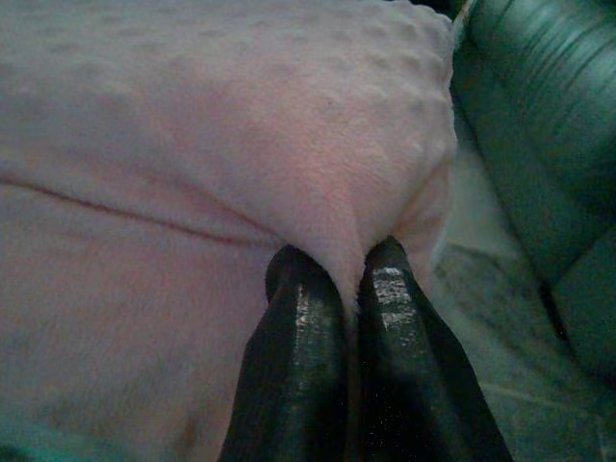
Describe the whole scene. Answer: Two dark gripper fingers are pinching a fold of fuzzy pink fabric with a bumpy, dimpled texture, which fills much of the view. To the right is a dark greenish, padded-looking surface with creases, like upholstered furniture. A greyish floor shows between them, and the lighting is dim.
Figure out whether the spot at pixel (569, 437) or the spot at pixel (358, 212) is nearer the camera. Answer in a sentence. Answer: It's the spot at pixel (358, 212).
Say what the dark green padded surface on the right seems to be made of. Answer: Leather or a leather-like material.
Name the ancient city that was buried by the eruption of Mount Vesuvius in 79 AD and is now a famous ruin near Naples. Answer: The city was Pompeii.
what is distance between the spot at pixel (569, 437) and the cloth @ (192, 145)
Roughly is fine. Tell me briefly. Answer: About 71 cm apart.
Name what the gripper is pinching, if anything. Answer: A soft pink fabric.
Tell me how far into the scene the cloth @ (192, 145) sits, measured from the camera. Roughly is fine. Tell me briefly. Answer: About 10 cm from the camera.
depth from camera for the spot at pixel (260, 271)
Roughly is fine. Tell me briefly. Answer: About 10 cm from the camera.
